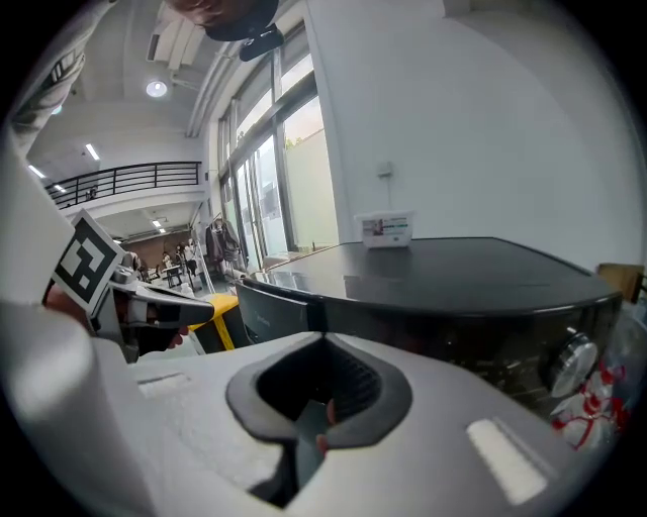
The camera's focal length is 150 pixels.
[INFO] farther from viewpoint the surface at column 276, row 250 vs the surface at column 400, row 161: surface at column 276, row 250
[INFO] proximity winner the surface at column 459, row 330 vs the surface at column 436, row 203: surface at column 459, row 330
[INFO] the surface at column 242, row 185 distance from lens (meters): 2.55
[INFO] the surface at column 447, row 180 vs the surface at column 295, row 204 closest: surface at column 447, row 180
